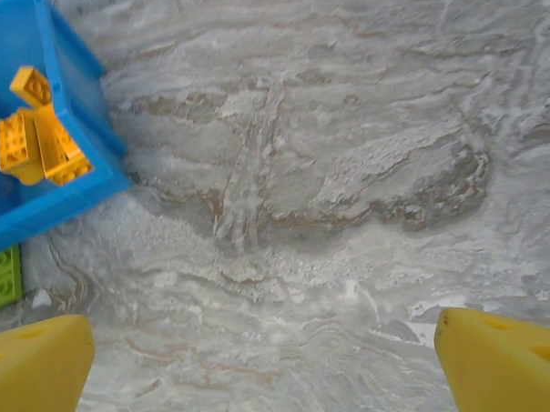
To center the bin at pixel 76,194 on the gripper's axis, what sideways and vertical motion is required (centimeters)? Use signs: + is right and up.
[-17.3, -7.0]
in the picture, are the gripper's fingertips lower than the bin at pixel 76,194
yes
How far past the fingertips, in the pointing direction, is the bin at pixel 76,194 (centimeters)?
23.3
